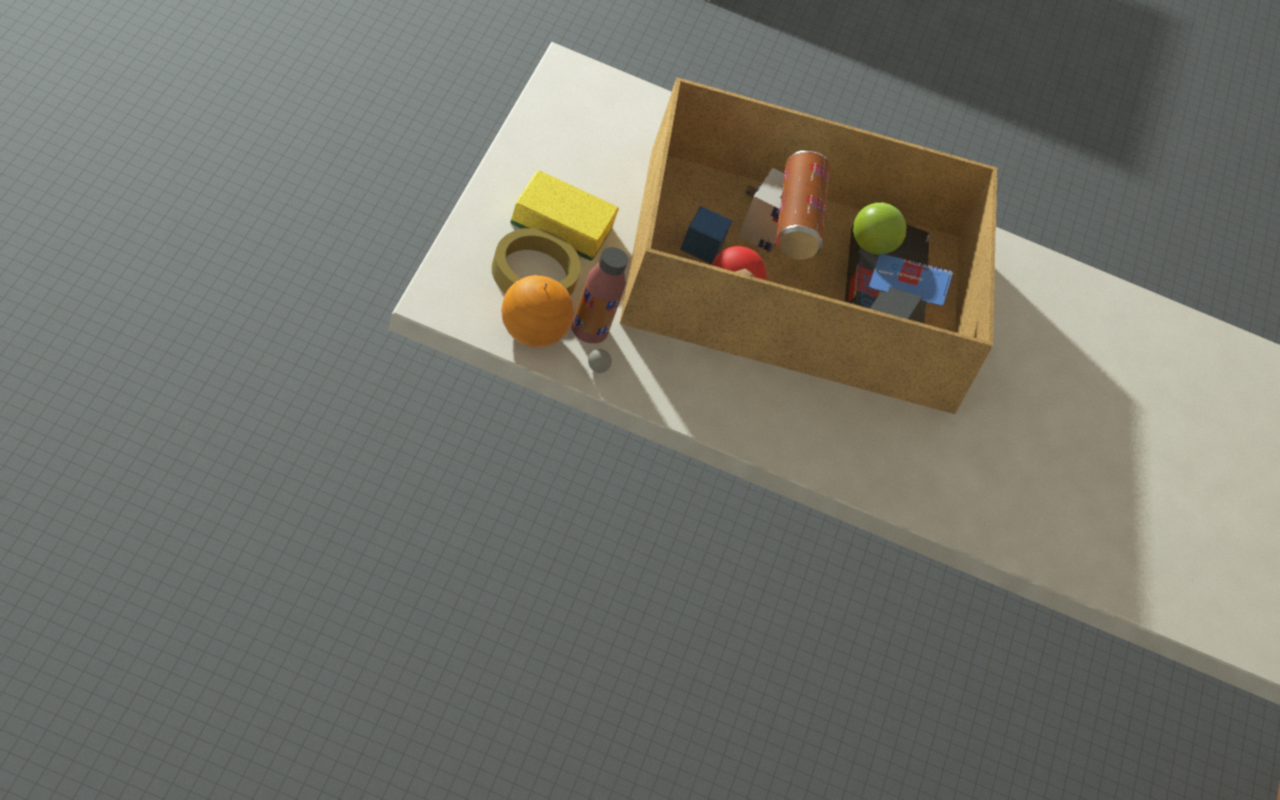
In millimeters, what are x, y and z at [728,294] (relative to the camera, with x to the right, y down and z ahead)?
(98, -116, 2451)

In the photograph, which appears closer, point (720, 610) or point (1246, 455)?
point (1246, 455)

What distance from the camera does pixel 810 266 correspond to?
264.1cm

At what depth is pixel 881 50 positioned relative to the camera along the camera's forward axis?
4.19 m

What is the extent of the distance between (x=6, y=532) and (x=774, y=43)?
178.1cm

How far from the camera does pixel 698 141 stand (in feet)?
8.80

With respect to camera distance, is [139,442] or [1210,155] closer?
[139,442]

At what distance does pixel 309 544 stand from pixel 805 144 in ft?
3.15

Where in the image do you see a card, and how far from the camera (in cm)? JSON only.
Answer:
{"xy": [911, 278], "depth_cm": 253.4}

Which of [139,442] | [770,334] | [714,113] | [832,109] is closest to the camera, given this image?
[770,334]

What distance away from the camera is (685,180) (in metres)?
2.68

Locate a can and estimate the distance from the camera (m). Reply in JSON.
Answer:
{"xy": [803, 205], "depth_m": 2.528}

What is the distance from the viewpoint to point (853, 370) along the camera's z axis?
8.248 feet

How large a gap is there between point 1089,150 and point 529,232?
1912 mm

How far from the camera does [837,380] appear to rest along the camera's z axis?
2.53 metres

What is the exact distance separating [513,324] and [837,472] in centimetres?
39.1

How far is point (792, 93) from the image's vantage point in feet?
13.28

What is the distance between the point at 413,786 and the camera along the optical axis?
292.5cm

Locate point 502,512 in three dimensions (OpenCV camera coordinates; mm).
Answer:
(-202, 165, 3256)
